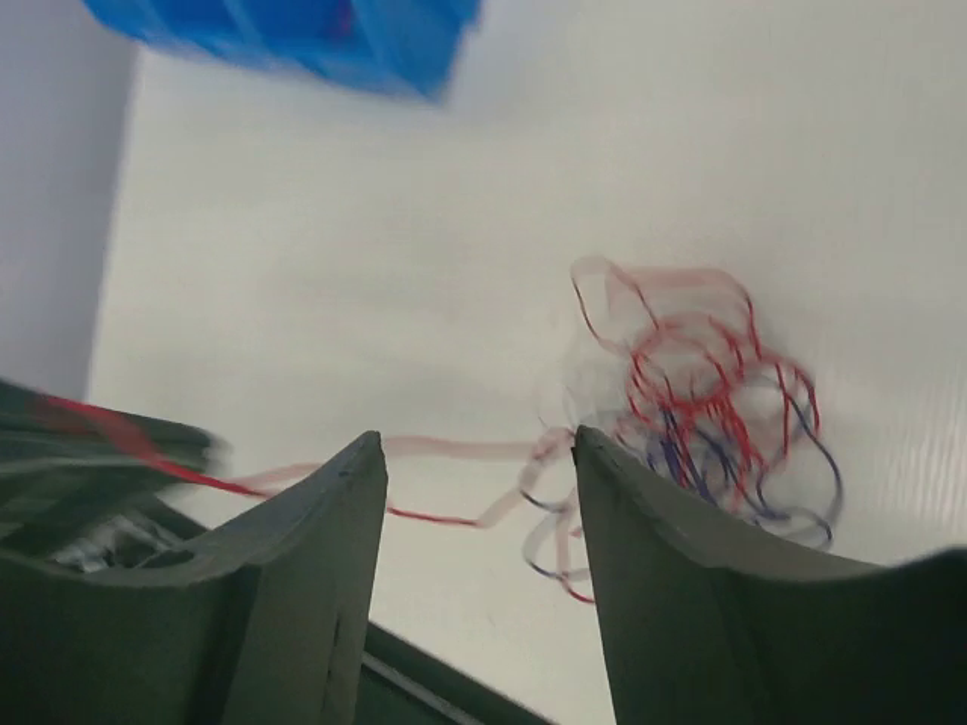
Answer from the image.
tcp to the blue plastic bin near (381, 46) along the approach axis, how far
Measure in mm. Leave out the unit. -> 296
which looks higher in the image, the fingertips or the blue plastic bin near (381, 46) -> the blue plastic bin near (381, 46)
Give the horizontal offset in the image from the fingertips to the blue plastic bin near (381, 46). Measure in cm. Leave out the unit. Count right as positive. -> -6.2
